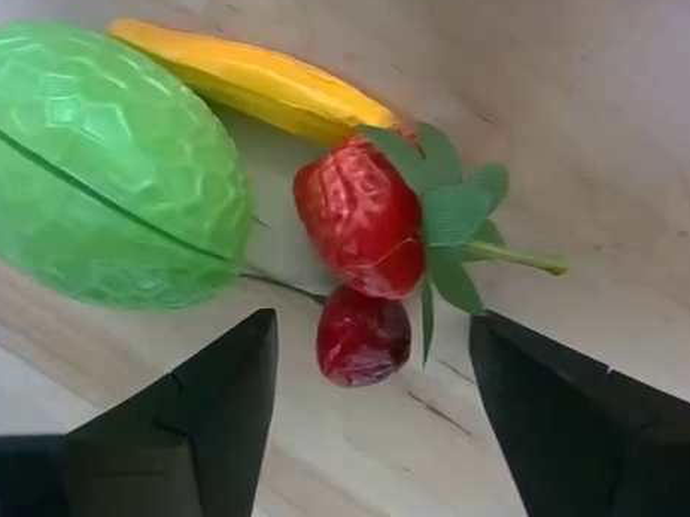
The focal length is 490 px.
Query: For my lab report, what is the width of the leafy strawberry in inches?
Result: Approx. 0.8 in.
Query: How long would the leafy strawberry be if I held it up to a ruler in inches?
Result: Approx. 1.2 in.
Query: whats closer to the camera the lime-green fruit or the small red berry
Result: The lime-green fruit.
Query: How much distance separates the camera from the yellow banana in inches?
Result: Approx. 3.9 in.
